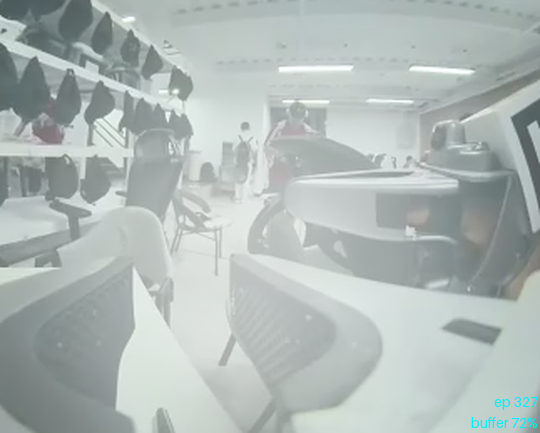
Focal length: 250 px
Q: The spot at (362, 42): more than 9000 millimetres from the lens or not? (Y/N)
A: N
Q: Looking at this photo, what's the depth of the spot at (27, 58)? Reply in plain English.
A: 562 millimetres.
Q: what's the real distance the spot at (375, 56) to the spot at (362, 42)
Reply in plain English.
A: Somewhere around 751 millimetres.
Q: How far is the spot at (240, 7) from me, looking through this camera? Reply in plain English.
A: Somewhere near 2434 millimetres.
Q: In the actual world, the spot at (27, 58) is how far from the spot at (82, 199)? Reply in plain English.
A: My estimate is 827 millimetres.
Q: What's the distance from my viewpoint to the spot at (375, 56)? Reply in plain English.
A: The camera is 4177 millimetres from the spot at (375, 56).
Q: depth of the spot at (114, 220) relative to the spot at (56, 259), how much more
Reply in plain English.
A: It's 174 millimetres deeper.
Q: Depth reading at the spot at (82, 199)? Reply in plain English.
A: 1181 millimetres, roughly.
